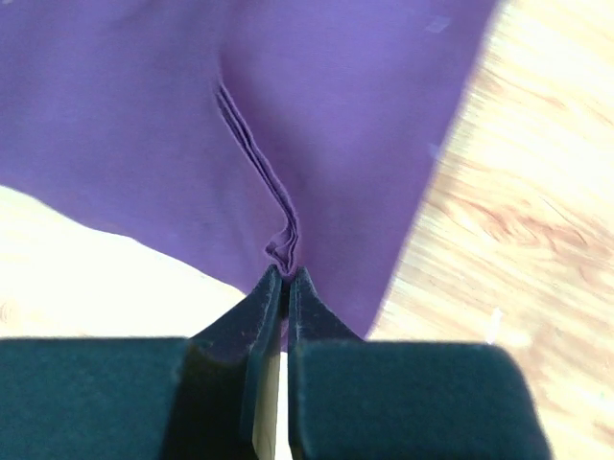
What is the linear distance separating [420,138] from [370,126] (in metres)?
0.03

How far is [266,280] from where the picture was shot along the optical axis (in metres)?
0.13

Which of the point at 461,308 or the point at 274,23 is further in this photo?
the point at 461,308

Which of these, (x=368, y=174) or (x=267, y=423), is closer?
(x=267, y=423)

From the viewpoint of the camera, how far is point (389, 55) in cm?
22.8

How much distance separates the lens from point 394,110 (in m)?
0.24

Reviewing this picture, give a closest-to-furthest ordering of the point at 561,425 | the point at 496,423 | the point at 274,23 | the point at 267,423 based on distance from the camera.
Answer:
the point at 496,423 < the point at 267,423 < the point at 274,23 < the point at 561,425

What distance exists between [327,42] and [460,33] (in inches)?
3.35

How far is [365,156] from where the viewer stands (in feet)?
0.79

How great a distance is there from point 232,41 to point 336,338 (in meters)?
0.20

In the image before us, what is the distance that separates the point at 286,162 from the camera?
0.778ft

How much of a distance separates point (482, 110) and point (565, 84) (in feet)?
0.20

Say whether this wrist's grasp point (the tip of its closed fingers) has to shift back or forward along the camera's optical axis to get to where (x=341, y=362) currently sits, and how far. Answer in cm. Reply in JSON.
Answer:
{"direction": "back", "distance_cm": 11.7}

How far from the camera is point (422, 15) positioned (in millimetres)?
225

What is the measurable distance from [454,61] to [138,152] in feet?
0.67

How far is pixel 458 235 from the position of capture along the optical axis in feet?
0.85

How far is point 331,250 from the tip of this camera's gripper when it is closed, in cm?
10.1

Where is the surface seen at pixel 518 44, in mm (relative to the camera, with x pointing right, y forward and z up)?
(142, 244, 121)

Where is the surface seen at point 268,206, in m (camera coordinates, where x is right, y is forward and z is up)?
(-0.022, 0.231, 0.013)

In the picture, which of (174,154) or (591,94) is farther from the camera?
(591,94)

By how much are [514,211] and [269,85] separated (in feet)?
0.61

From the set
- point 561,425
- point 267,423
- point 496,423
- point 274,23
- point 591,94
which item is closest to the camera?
point 496,423

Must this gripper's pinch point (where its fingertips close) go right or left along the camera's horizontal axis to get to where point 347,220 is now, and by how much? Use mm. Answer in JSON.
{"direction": "right", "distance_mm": 35}

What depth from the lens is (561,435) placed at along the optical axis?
28.6 cm

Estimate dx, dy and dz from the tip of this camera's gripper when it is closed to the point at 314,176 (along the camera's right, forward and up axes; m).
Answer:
(0.013, 0.091, 0.052)

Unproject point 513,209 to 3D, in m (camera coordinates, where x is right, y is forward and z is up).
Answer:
(0.146, 0.259, 0.013)

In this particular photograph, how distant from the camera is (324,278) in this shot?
9.75 inches
